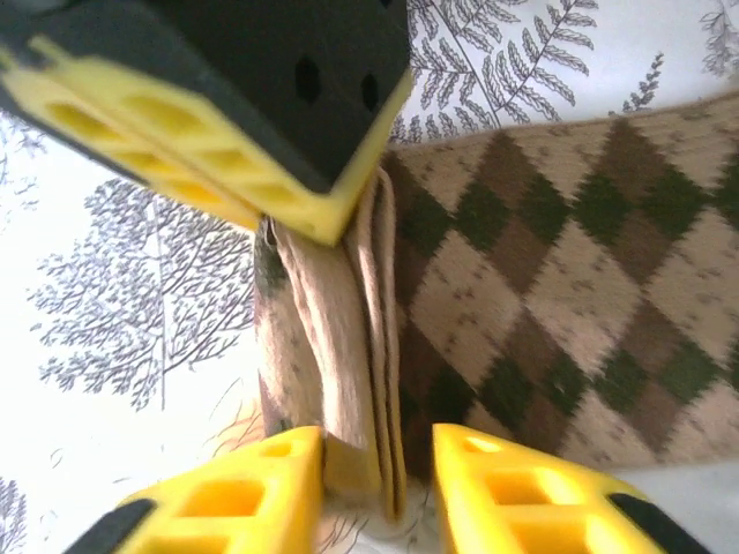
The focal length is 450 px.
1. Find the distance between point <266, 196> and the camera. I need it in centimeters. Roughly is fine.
It's about 8 centimeters away.
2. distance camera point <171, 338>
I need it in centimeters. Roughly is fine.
11 centimeters, roughly.
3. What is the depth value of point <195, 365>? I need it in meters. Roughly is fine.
The camera is 0.11 meters from point <195, 365>.
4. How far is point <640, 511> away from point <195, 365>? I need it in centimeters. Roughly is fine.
10 centimeters
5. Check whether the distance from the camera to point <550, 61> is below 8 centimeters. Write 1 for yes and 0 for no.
0
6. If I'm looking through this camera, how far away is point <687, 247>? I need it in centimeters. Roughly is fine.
That's 11 centimeters.
